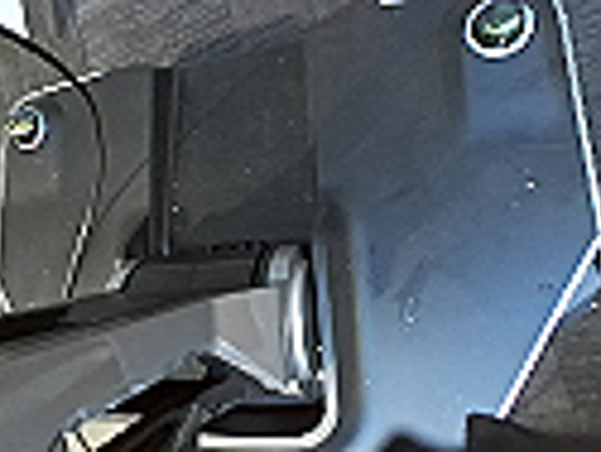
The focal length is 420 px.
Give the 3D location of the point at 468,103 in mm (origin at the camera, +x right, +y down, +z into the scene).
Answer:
(152, -111, 394)

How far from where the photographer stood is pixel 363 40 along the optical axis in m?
0.43

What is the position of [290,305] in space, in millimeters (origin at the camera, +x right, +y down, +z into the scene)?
(-8, 65, 342)

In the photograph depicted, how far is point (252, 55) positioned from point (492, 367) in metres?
0.41

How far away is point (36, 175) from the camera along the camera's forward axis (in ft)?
1.65

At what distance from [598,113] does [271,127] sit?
1.539 feet

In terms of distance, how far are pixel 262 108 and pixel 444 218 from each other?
234mm

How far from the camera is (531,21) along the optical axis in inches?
15.31

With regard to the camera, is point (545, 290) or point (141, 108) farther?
point (141, 108)

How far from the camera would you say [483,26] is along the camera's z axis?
0.40 metres

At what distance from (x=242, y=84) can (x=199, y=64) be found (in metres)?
0.07

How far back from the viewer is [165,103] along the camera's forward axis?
0.50 m

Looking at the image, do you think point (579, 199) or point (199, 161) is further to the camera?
point (199, 161)

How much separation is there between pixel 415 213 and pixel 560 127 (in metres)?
0.14

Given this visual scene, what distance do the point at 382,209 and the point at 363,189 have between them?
26mm

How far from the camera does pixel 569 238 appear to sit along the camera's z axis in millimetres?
361

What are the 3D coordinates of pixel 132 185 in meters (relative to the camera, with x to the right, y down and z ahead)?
(-0.194, -0.047, 0.469)

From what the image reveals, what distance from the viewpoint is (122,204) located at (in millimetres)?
467

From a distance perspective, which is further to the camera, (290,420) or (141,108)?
(141,108)

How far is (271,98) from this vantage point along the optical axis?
18.72 inches

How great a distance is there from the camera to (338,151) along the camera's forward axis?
0.42 m
